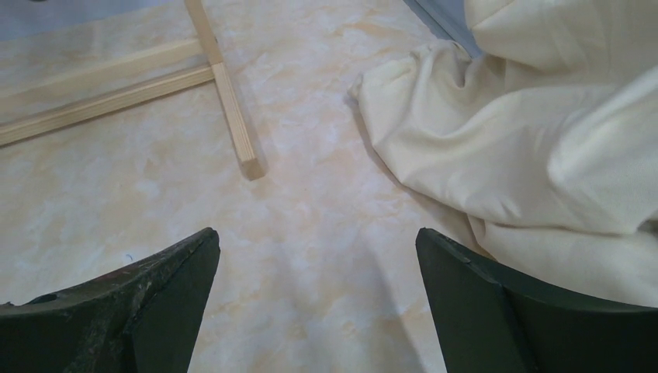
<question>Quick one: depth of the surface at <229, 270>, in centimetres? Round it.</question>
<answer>22</answer>
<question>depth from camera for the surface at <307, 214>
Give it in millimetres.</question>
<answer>239</answer>
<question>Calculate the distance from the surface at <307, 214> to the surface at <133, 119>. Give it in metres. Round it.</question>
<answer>0.20</answer>
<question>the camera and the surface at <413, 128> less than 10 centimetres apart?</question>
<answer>no</answer>
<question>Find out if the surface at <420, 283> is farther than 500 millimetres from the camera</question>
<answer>no</answer>
